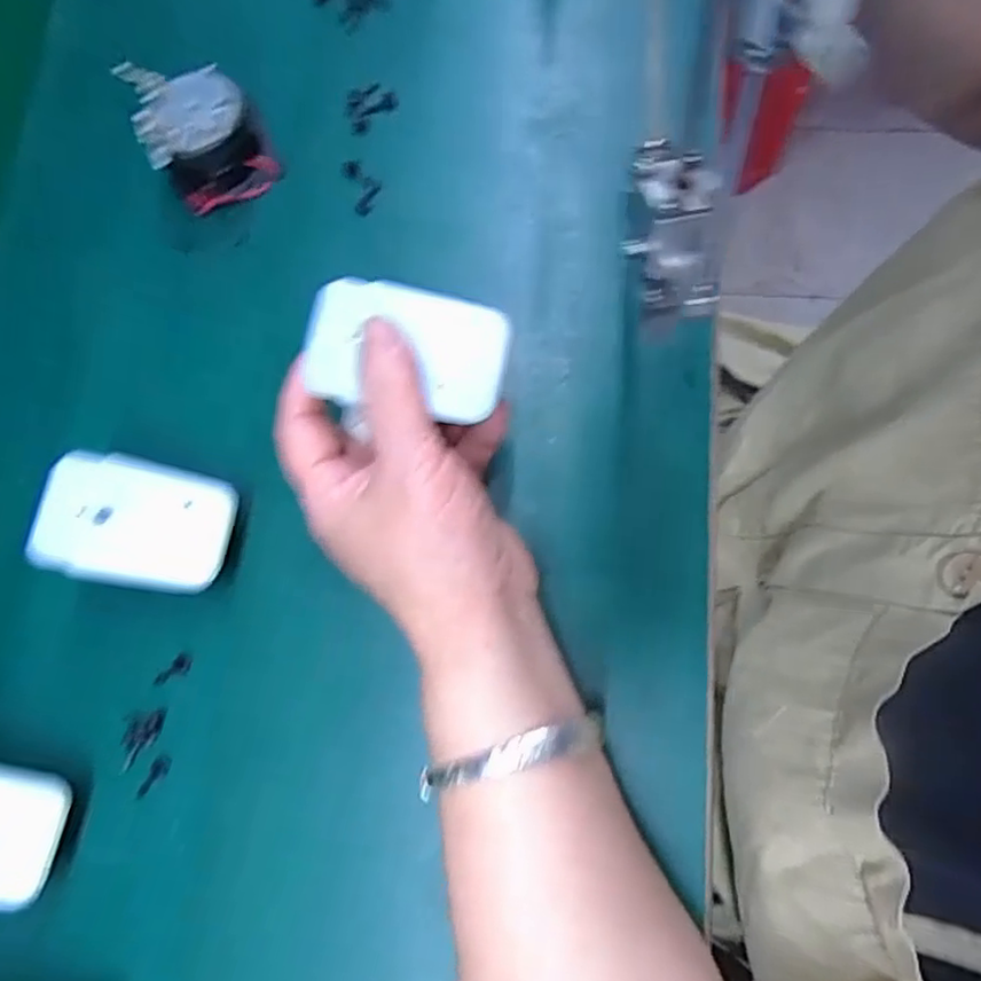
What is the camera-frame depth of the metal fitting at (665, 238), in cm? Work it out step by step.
Edges: (664, 138), (660, 316)
Physical size parallel to the image plane ≈ 5.6 cm
Size in the image = √((664 − 660)² + (316 − 138)²) = 178 px
Focal length ≈ 750 px
Depth = focal length × physical size ÷ size in the image = 750 × 5.6 ÷ 178 = 23.6 cm
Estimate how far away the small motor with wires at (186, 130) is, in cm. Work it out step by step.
Edges: (129, 62), (202, 216)
Physical size parallel to the image plane ≈ 8.1 cm
Size in the image = √((202 − 129)² + (216 − 62)²) = 170 px
Depth = focal length × physical size ÷ size in the image = 750 × 8.1 ÷ 170 = 35.7 cm
